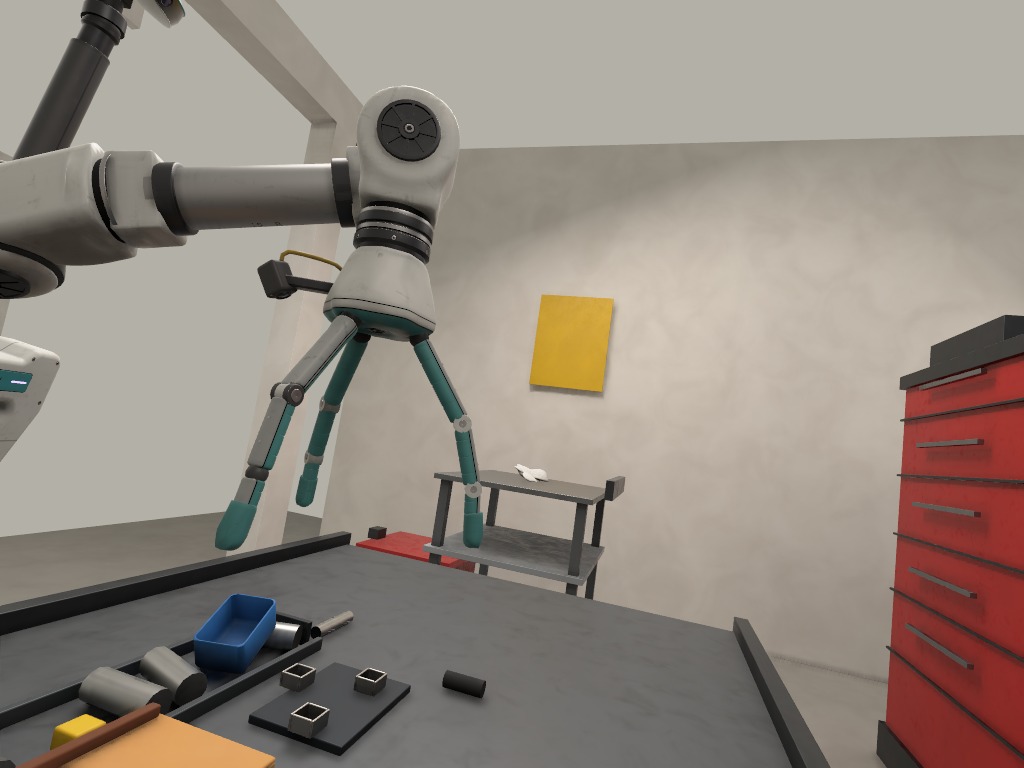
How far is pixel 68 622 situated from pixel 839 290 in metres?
4.056

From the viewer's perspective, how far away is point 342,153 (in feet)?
11.478

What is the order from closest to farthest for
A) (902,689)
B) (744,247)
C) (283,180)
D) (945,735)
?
(283,180) < (945,735) < (902,689) < (744,247)

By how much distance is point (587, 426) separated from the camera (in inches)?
150.00

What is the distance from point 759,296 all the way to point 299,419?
10.561 ft

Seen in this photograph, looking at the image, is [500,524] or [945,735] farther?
[500,524]

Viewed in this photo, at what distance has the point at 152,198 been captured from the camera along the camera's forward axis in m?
0.420

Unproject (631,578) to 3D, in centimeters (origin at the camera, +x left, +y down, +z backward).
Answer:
(-82.2, 133.8, -357.9)

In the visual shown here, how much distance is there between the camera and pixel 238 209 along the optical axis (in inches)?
17.26

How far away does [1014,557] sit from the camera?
156.5 centimetres

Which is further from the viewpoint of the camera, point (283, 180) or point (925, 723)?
point (925, 723)

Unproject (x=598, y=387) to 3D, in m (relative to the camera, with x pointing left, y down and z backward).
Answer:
(-0.628, 0.025, -3.779)

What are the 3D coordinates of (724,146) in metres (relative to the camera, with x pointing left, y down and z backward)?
(-1.566, -1.750, -3.832)

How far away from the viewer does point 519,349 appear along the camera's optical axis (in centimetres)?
403.8

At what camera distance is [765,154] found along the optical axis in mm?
3744

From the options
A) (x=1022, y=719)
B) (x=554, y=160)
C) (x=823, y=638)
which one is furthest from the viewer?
(x=554, y=160)

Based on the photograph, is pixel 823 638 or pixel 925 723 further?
pixel 823 638

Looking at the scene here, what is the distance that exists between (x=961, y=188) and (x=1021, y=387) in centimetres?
255.0

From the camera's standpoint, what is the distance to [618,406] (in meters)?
3.770

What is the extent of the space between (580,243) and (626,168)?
2.214ft

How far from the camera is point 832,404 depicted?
3399 millimetres

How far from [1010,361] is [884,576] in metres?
2.068

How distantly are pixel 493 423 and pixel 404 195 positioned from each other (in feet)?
11.976
